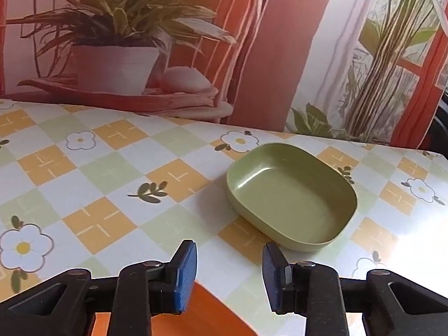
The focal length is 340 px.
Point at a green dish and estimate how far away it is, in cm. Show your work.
Location: (288, 193)
Opposite edges: (237, 160), (342, 230)
Apparent span = sqrt((342 - 237)**2 + (230 - 160)**2) = 126 px
Physical span ~ 14.6 cm
Depth = focal length * physical span / apparent span = 340 * 14.6 / 126 = 39.4 cm
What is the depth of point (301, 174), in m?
0.432
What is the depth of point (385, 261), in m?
0.363
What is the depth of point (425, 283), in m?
0.347
